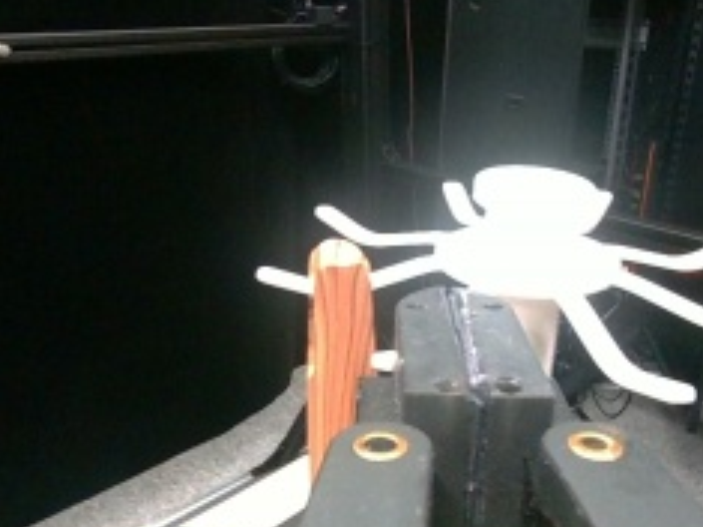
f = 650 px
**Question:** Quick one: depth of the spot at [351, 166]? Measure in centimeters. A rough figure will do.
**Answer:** 155 cm.

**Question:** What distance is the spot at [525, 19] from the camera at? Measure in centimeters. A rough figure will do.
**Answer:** 137 cm.

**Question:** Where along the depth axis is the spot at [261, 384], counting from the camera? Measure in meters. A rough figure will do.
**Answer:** 1.66 m.

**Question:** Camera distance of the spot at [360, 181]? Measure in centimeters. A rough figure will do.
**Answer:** 153 cm.

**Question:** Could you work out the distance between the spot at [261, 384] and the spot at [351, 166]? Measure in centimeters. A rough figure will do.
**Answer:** 60 cm.

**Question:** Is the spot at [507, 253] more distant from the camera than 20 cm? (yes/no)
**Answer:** No.

